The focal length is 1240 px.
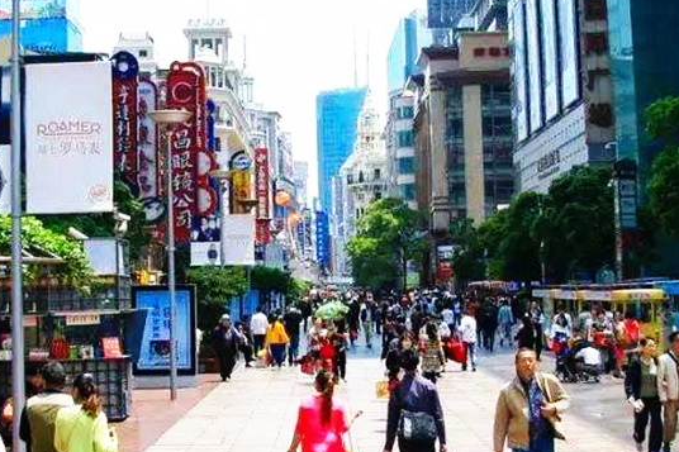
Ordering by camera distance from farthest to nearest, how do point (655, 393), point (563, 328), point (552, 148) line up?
1. point (552, 148)
2. point (563, 328)
3. point (655, 393)

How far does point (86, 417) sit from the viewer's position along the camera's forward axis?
962cm

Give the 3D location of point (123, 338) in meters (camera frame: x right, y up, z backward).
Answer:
(-4.81, -2.52, -27.39)

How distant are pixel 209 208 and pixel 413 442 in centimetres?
3018

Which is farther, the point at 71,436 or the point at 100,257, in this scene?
the point at 100,257

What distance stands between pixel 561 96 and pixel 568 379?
49.3 metres

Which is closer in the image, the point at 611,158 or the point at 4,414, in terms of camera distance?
the point at 4,414

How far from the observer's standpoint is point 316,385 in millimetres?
10974

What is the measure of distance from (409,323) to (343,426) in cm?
3548

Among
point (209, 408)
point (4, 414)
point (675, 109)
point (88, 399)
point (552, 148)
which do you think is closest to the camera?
point (88, 399)

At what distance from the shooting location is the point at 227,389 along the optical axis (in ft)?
98.1

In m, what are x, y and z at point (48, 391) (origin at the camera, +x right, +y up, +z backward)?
(-2.38, -1.36, -9.98)

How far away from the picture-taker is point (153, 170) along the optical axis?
46.9 m

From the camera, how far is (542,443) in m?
11.5

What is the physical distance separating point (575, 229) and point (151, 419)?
4354 centimetres

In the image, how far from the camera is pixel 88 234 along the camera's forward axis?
39562 mm

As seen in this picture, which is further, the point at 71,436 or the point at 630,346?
the point at 630,346

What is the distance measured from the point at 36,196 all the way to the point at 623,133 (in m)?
58.1

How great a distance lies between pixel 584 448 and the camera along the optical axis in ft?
59.9

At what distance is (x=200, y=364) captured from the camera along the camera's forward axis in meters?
35.4

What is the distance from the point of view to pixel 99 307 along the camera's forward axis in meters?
29.1

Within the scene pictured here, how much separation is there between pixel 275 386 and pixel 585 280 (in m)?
46.8

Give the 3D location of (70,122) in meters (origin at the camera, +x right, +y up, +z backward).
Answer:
(-2.82, 1.09, -12.83)
